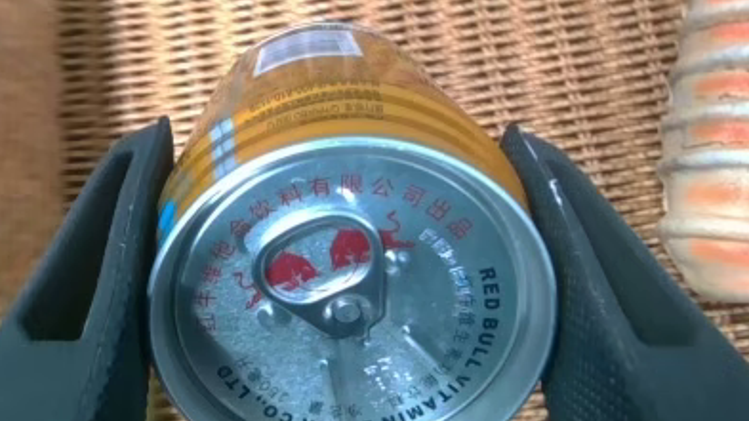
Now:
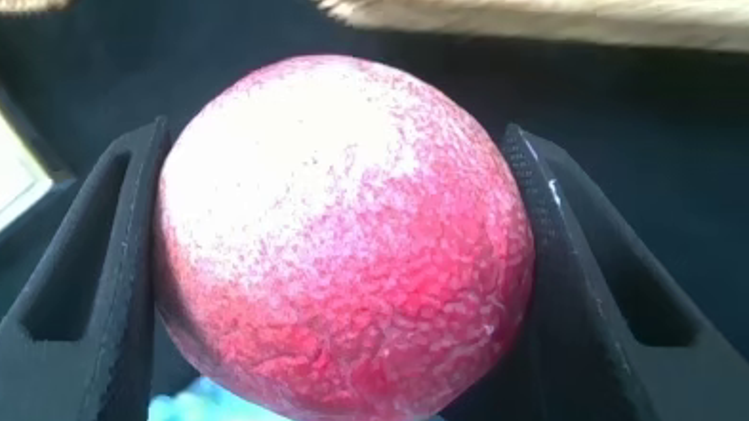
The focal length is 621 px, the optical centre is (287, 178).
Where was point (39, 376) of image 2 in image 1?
on the gripper
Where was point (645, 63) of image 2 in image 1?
out of view
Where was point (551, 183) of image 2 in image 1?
on the gripper
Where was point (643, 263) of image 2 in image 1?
on the gripper
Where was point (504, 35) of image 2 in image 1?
out of view
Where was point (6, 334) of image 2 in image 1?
on the gripper
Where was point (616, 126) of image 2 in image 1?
out of view
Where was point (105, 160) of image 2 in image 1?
on the gripper
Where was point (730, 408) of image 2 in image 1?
on the gripper
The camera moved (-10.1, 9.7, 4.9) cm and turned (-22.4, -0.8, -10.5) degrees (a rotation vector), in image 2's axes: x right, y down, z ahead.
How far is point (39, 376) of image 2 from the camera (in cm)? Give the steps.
In image 1: it moves with the camera, so can't triangulate
Depth by eye ≈ 7.9 cm
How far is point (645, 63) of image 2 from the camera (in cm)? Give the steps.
In image 1: out of view, so can't triangulate
Depth by eye ≈ 19.9 cm
